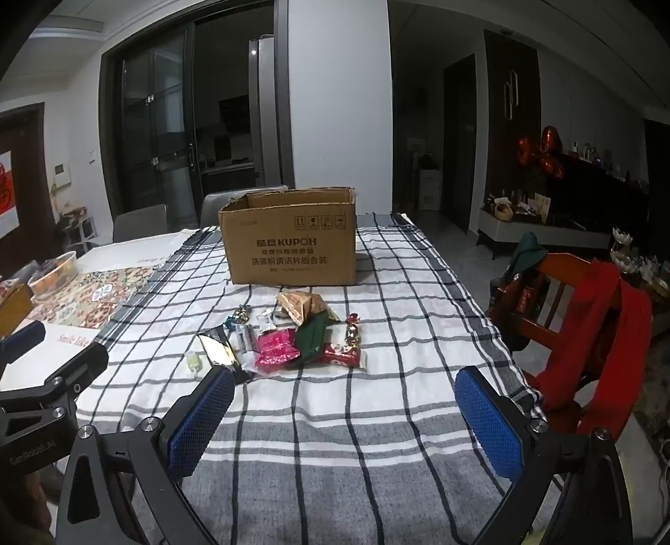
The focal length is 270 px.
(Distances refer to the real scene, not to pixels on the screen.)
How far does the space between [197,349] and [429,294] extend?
1.247 ft

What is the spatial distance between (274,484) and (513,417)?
8.49 inches

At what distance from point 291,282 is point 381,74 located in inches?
56.25

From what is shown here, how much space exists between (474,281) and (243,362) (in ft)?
6.310

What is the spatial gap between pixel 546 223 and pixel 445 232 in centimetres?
113.9

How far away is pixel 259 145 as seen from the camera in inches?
65.48

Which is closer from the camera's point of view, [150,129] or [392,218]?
[392,218]

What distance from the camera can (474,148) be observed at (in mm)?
2362

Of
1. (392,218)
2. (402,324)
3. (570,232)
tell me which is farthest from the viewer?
(570,232)

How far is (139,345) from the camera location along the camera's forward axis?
34.4 centimetres

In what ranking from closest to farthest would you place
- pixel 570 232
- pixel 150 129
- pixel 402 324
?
pixel 402 324
pixel 150 129
pixel 570 232

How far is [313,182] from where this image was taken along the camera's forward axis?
5.105ft

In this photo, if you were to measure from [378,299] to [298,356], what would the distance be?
18.4 cm

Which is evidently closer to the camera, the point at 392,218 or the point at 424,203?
the point at 392,218

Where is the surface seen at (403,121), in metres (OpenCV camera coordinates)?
(0.930, -2.128, 3.274)

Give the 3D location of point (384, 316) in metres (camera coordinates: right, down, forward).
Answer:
(0.074, 0.065, 0.395)

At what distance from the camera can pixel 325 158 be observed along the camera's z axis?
58.66 inches

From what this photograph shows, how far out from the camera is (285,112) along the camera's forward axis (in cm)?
135.3

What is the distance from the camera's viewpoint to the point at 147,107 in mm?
1328

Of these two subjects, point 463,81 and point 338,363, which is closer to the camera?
point 338,363

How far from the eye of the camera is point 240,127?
327.8 cm

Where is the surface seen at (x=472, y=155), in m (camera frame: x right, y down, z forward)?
(1.455, -1.282, 2.434)

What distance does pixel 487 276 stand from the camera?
74.60 inches
